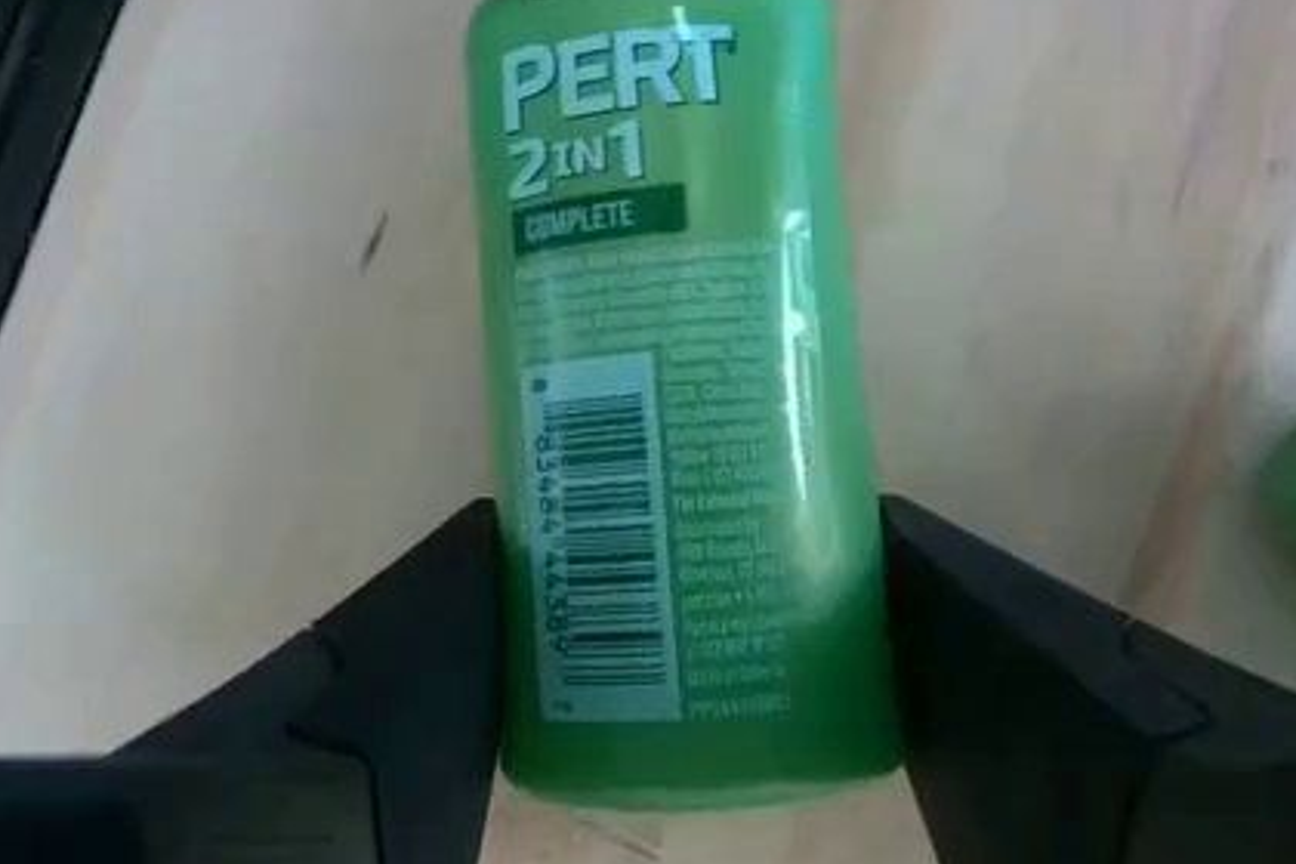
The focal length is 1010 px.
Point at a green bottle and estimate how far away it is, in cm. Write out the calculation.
Pixel: (683, 433)
Edges: (487, 328), (854, 308)
Span in the image = √((854 - 487)² + (328 - 308)²) = 368 px
True span ≈ 3.4 cm
Depth = focal length × true span / span in the image = 1010 × 3.4 / 368 = 9.3 cm
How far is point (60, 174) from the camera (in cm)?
12.2
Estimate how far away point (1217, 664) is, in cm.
7.0
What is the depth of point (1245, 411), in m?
0.11
